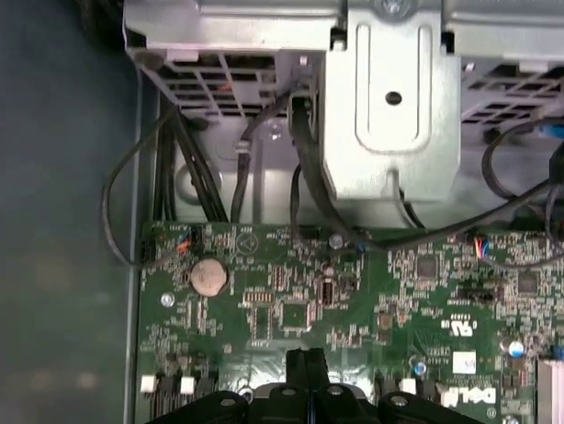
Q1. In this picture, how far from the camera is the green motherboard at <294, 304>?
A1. 20.6 centimeters

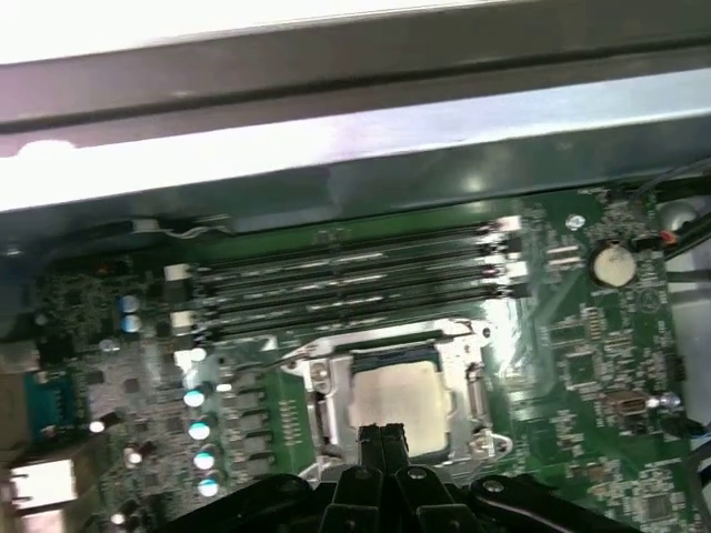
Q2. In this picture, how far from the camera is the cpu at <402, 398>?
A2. 20.2 centimeters

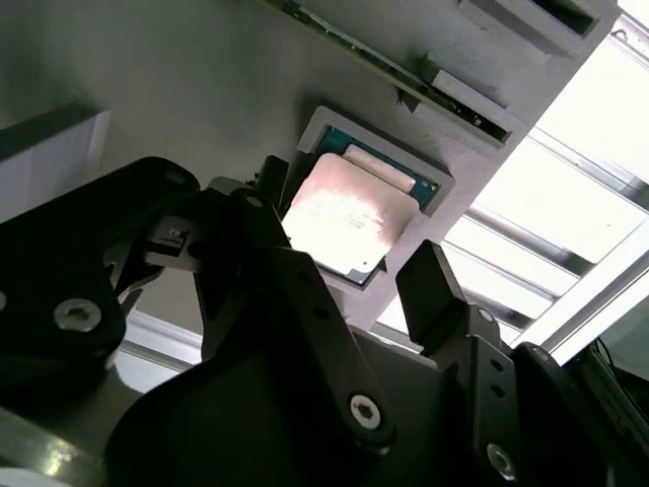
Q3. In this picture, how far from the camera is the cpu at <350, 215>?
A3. 15.3 centimeters

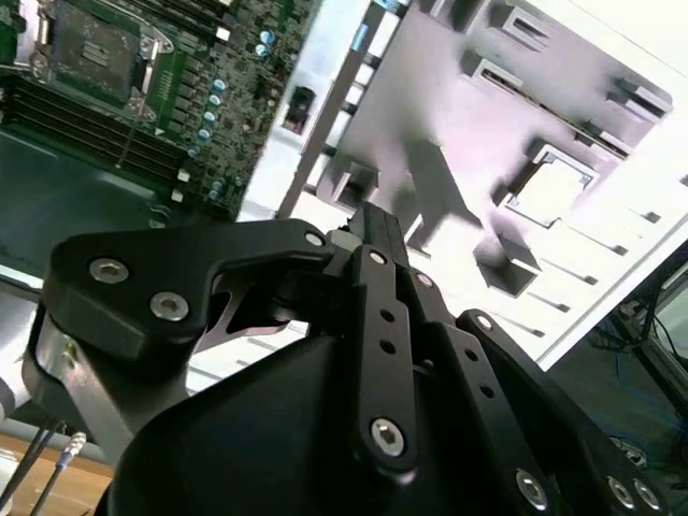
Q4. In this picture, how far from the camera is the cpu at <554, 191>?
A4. 35.5 centimeters

